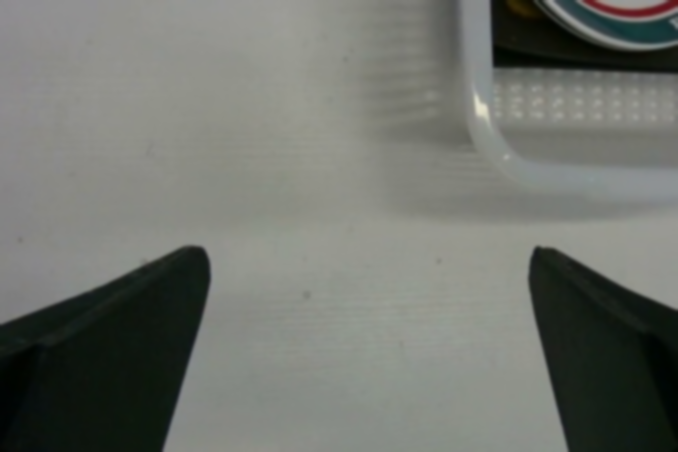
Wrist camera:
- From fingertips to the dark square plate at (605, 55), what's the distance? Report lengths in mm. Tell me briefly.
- The fingertips are 247 millimetres from the dark square plate at (605, 55).
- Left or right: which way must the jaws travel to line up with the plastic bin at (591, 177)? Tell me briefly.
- Right, as far as I can tell.
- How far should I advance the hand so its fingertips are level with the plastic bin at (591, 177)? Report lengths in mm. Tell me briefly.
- I'd say 86 millimetres.
